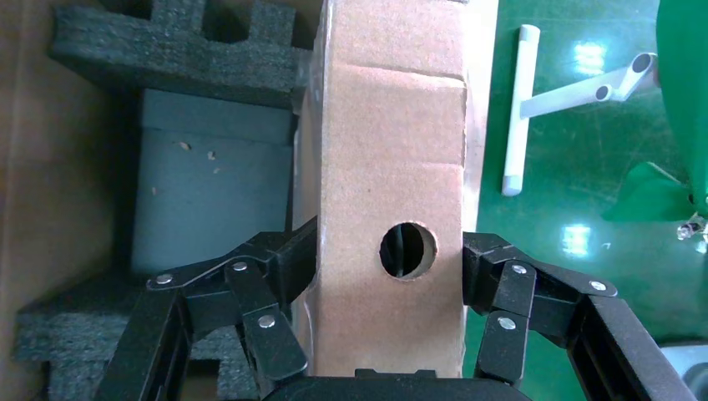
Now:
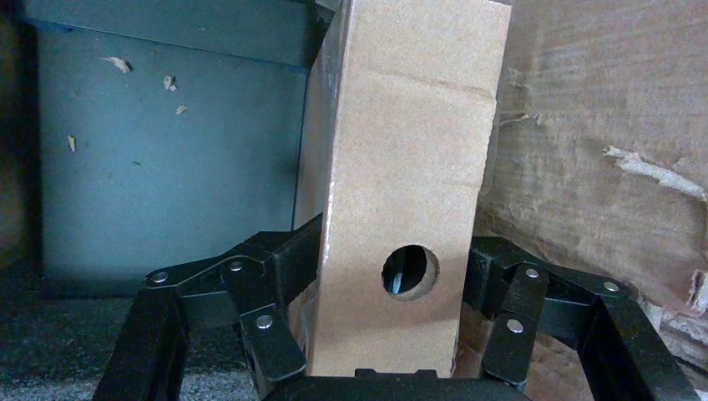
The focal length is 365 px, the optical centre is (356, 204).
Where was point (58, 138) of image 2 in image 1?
[147, 188]
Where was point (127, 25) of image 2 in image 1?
[190, 126]
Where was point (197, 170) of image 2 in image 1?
[224, 206]
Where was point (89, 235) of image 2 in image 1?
[158, 246]
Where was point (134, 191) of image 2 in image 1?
[186, 219]
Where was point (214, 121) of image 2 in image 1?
[235, 177]
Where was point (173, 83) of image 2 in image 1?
[213, 156]
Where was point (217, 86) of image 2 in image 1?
[238, 156]
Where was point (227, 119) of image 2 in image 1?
[243, 175]
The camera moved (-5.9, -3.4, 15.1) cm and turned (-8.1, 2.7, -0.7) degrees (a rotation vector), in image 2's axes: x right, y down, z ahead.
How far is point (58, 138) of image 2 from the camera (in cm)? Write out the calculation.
In image 1: (147, 188)
Lens distortion: small
With the camera's turn undone = (147, 188) rotated by (8.1, -2.7, 0.7) degrees = (120, 132)
Parallax in x = 120 - 58 = 62 px
Pixels from centre = 120 - 356 = -236 px
Depth = (focal length × move right - pixels from centre × move ahead) / parallax = (365 × (-5.9) - (-236) × 15.1) / 62 = (-2153.5 - (-3563.6)) / 62 = 1410.1 / 62 = 22.7 cm
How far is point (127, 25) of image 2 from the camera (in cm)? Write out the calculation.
In image 1: (190, 126)
Lens distortion: small
With the camera's turn undone = (190, 126) rotated by (8.1, -2.7, 0.7) degrees = (162, 65)
Parallax in y = 65 - 25 = 40 px
Pixels from centre = 65 - 204 = -139 px
Depth = (focal length × move down - pixels from centre × move ahead) / parallax = (365 × (-3.4) - (-139) × 15.1) / 40 = (-1241 - (-2098.9)) / 40 = 857.9 / 40 = 21.4 cm
